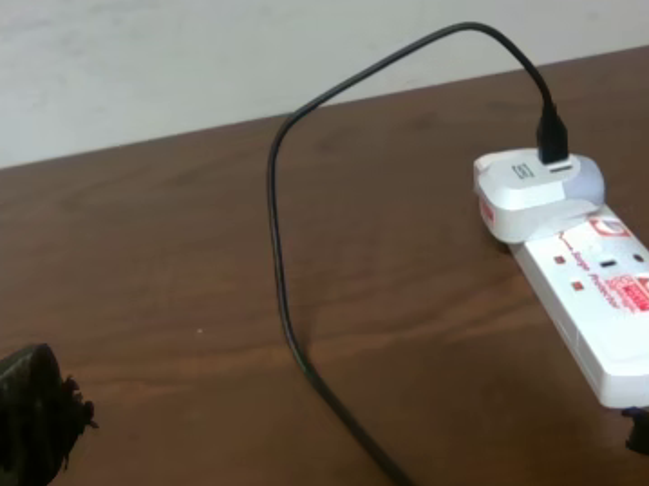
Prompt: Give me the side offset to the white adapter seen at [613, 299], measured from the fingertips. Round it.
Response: 13 cm right.

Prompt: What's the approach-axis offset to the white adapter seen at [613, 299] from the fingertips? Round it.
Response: I'd say 17 cm.

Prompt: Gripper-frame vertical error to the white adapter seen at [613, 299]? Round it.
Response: Go 11 cm down.

